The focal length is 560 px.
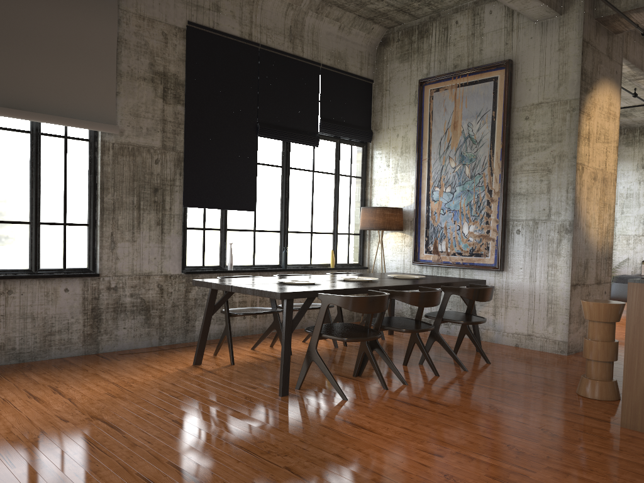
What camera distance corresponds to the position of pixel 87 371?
6.04 m

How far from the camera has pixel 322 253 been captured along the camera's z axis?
9640mm

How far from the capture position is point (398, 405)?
203 inches

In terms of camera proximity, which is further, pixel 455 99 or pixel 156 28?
pixel 455 99

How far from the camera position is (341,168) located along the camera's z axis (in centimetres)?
985

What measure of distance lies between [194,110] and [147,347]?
10.8ft

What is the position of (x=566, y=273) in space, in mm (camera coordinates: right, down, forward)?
(3364, 190, 7676)

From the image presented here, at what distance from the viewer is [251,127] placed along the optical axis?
8.38 meters

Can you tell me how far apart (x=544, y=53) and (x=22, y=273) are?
741cm

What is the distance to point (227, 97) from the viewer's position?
8.07 m

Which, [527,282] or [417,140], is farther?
[417,140]

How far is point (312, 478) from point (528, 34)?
7.13 m

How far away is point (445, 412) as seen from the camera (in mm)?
4999

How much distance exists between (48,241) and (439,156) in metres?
5.93

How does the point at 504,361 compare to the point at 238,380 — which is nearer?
the point at 238,380

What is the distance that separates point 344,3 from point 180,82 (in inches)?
124

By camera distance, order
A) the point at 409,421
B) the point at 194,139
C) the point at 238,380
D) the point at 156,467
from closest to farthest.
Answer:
the point at 156,467 < the point at 409,421 < the point at 238,380 < the point at 194,139

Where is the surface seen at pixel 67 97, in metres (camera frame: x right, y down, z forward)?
(-2.97, -1.90, 6.51)

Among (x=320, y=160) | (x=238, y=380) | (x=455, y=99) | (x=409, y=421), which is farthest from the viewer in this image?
(x=320, y=160)

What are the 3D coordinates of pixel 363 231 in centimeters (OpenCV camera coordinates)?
(77, -52, 1028)

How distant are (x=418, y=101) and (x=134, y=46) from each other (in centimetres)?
458

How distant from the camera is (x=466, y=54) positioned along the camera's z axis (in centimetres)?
879

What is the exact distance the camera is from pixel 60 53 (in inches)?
253
